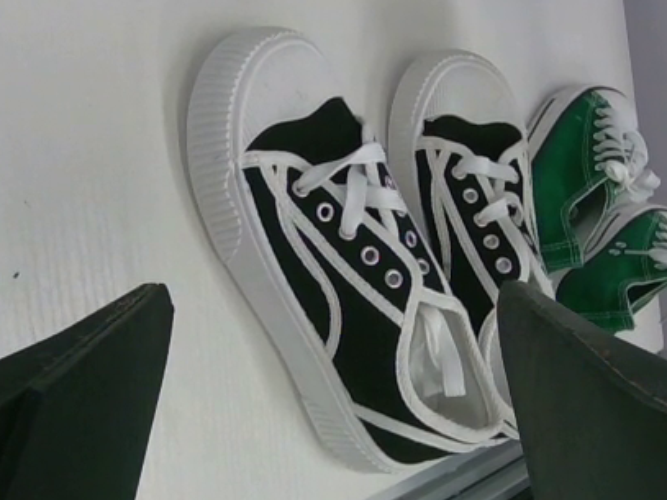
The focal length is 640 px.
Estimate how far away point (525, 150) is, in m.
0.412
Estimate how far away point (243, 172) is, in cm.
29.5
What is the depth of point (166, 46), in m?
0.312
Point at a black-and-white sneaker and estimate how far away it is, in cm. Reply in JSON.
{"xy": [313, 233], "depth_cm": 29.8}
